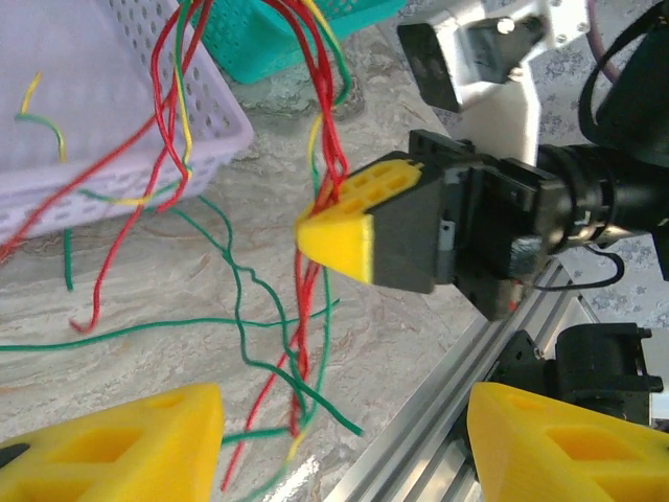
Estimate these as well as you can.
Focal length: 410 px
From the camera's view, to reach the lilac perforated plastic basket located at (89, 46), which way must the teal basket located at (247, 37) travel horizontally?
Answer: left
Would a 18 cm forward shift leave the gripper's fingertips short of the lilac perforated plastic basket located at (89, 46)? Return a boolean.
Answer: true
